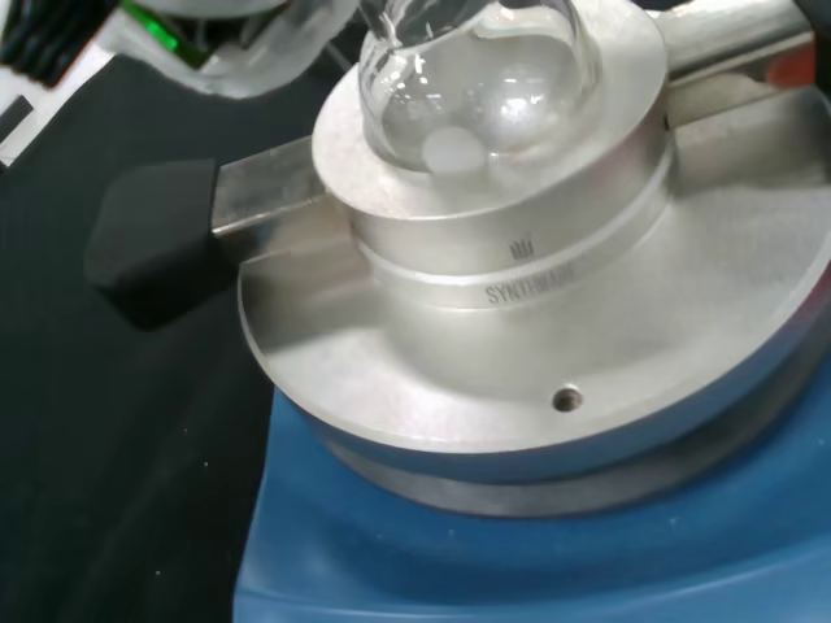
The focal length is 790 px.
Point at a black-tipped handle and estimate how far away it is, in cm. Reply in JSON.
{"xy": [157, 239], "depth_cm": 17.9}
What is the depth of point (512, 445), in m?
0.146
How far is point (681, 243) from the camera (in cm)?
16.2
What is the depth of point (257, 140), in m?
0.421
